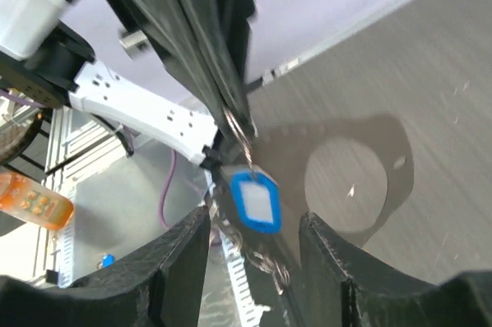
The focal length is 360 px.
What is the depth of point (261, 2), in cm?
70.0
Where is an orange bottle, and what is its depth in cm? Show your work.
Location: (13, 192)
Endpoints: (10, 214), (26, 178)
Apparent span = √((26 − 10)² + (214 − 178)²) = 39 px
Physical span ≈ 7.7 cm
Depth = focal length × physical span / apparent span = 360 × 7.7 / 39 = 71.1 cm
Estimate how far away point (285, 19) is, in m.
0.74
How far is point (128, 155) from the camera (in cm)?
82.5
